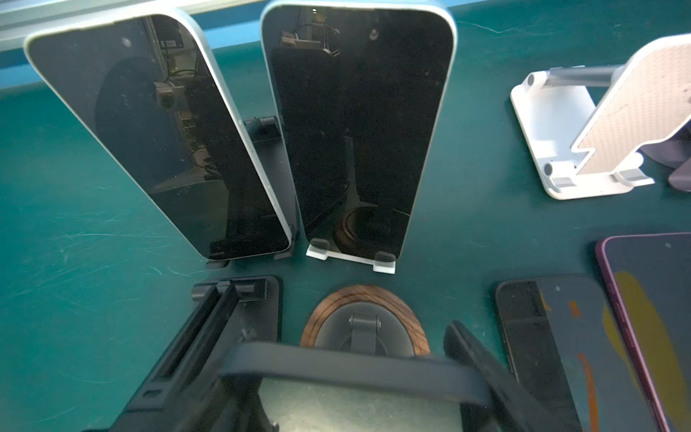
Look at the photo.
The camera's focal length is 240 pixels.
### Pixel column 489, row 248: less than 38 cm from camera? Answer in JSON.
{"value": true}

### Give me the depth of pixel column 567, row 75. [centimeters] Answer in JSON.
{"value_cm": 19.6}

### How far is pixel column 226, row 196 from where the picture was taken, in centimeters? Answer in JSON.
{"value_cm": 14.7}

